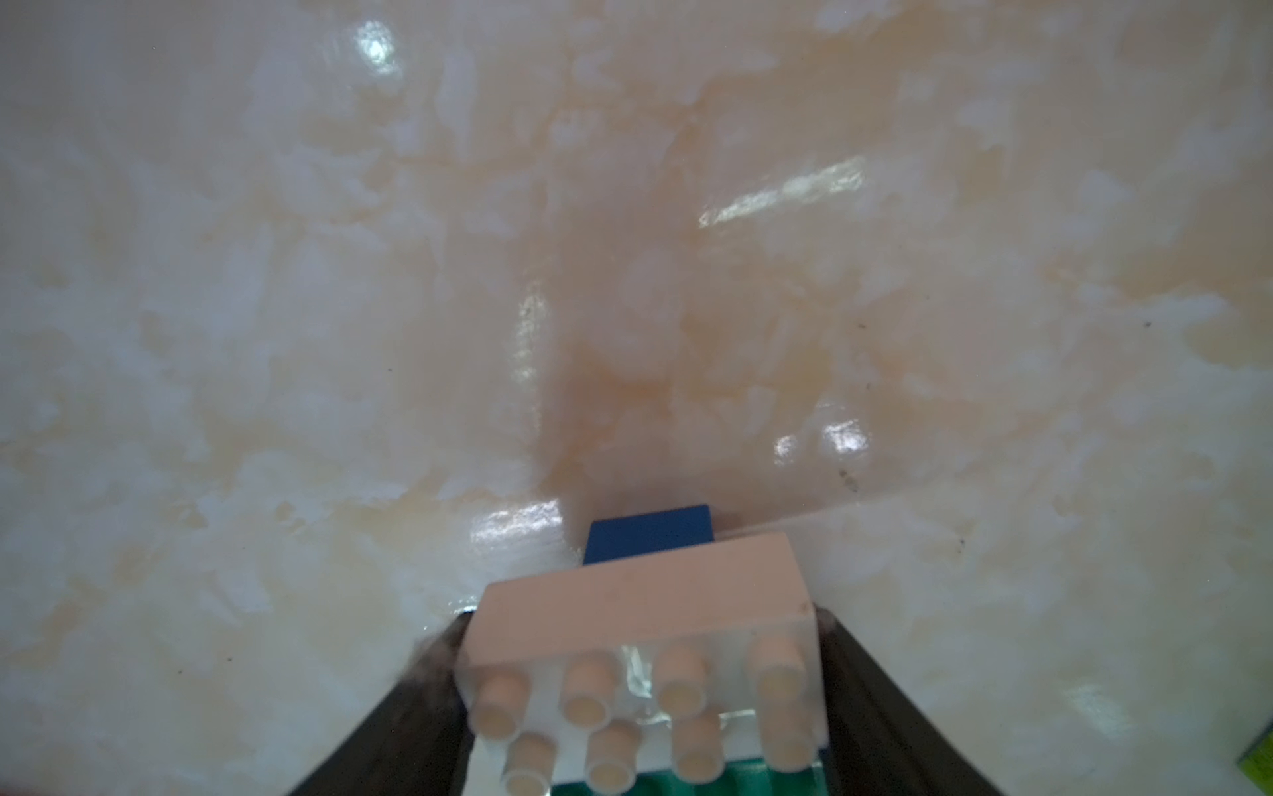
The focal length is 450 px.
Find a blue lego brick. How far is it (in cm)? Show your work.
Pixel: (673, 529)
Endpoints: (587, 543), (710, 521)
Size in the image = sqrt((710 - 587)^2 + (543 - 521)^2) = 125 px
Actual size ≈ 3.2 cm
Depth = focal length * actual size / size in the image = 450 * 3.2 / 125 = 11.5 cm
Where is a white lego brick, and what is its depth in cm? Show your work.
Pixel: (683, 631)
Endpoints: (461, 692), (817, 647)
Size in the image = sqrt((817 - 461)^2 + (692 - 647)^2) = 359 px
Actual size ≈ 6.5 cm
Depth = focal length * actual size / size in the image = 450 * 6.5 / 359 = 8.1 cm
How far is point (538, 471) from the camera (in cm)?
11.6
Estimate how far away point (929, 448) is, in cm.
11.0
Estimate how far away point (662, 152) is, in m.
0.093
